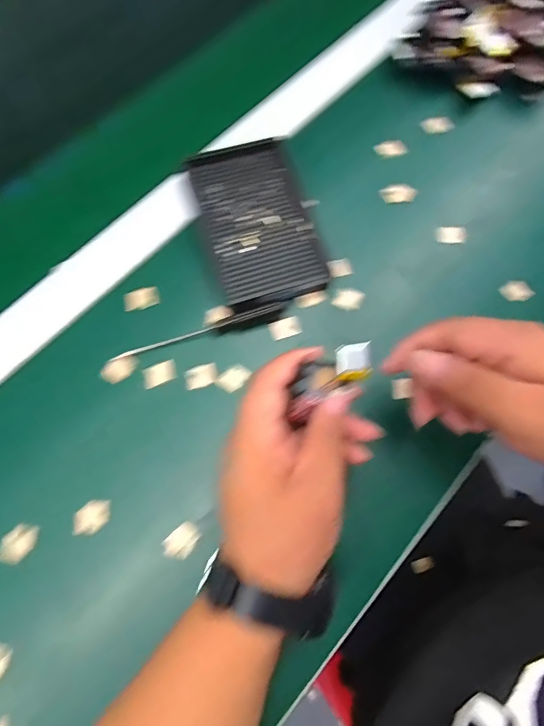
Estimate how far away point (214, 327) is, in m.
0.32
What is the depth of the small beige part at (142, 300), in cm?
33.2
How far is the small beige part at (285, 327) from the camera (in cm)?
33.4
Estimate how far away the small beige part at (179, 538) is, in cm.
28.6
